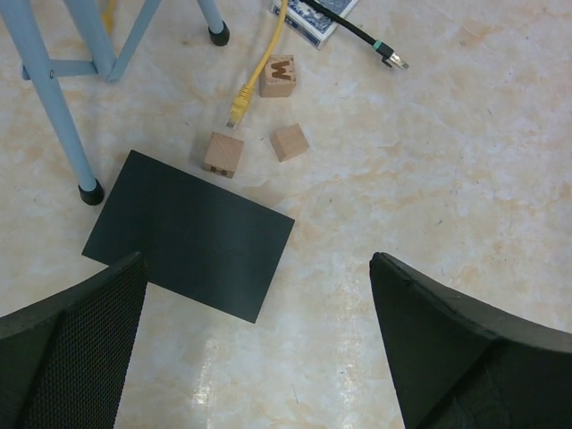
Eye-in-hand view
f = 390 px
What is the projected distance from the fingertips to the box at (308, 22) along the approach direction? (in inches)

12.4 in or so.

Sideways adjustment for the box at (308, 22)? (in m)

0.050 m to the right.

